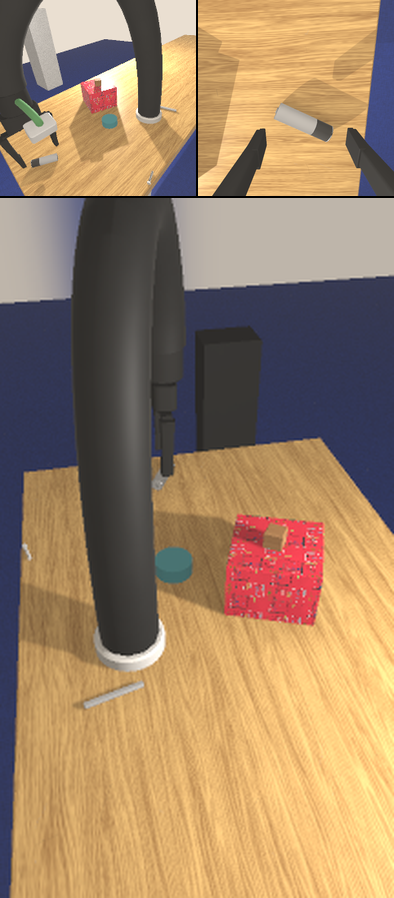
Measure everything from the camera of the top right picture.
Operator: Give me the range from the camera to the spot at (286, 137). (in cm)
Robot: I'd estimate 20.6 cm.
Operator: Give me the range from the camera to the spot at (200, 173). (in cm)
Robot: I'd estimate 23.4 cm.
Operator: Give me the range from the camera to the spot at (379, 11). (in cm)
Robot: I'd estimate 95.9 cm.
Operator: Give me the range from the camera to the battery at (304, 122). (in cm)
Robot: I'd estimate 17.5 cm.
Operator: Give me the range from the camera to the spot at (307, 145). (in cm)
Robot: I'd estimate 20.9 cm.
